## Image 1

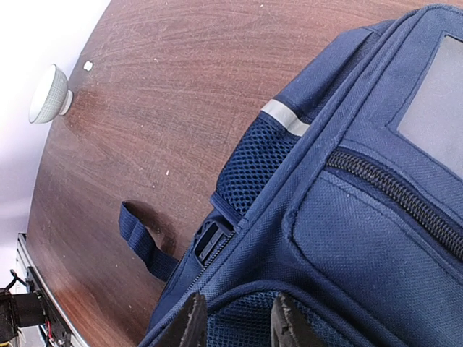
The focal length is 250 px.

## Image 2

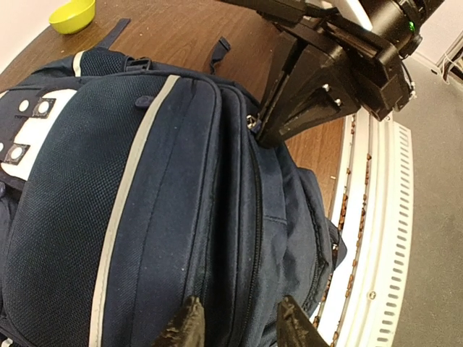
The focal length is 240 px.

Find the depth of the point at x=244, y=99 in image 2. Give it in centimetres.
Around 18.1 cm
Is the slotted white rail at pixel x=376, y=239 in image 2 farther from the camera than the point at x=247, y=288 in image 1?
Yes
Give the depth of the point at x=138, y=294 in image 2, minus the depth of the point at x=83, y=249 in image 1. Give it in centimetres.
-16.2 cm
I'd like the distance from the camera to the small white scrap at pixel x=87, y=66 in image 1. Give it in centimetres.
Around 35.5 cm
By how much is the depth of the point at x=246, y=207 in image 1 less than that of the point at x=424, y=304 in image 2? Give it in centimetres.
8.7 cm
